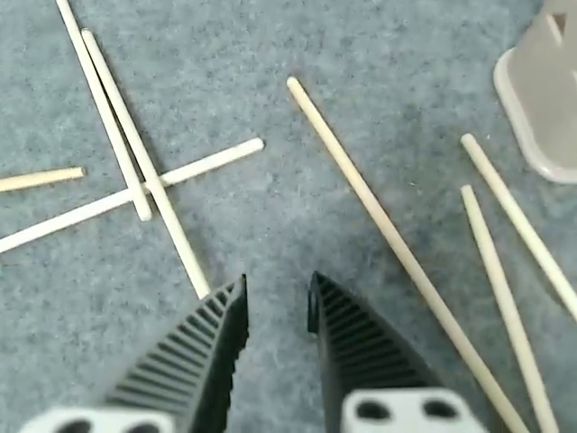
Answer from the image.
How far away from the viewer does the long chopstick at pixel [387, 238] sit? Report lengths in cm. 17 centimetres
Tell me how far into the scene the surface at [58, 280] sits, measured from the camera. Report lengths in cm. 18 centimetres
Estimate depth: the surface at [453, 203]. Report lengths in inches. 7 inches
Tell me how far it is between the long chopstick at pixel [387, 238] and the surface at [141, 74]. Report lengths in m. 0.15 metres
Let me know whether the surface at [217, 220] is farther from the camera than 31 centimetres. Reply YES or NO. NO
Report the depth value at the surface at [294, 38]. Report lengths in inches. 8 inches
